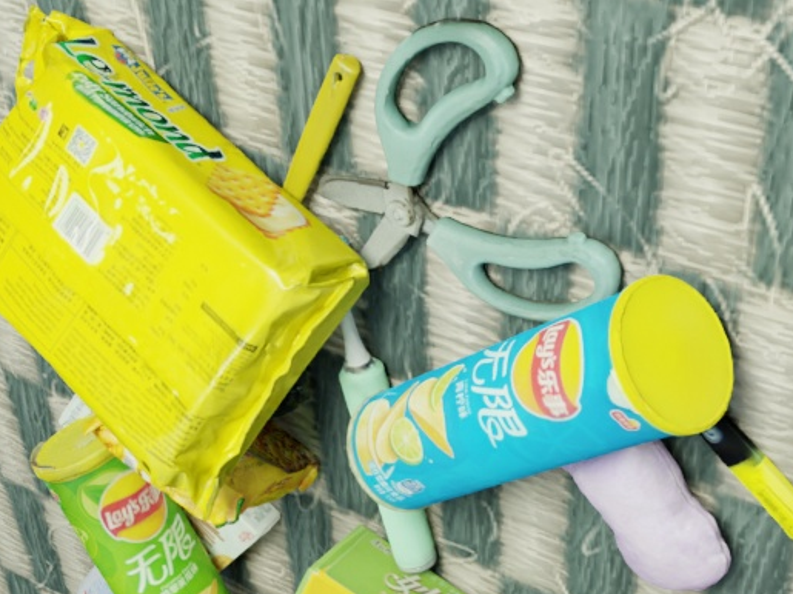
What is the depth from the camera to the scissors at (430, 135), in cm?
66.6
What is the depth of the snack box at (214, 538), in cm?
95.8
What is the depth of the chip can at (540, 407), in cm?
68.8
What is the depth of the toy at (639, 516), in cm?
71.5
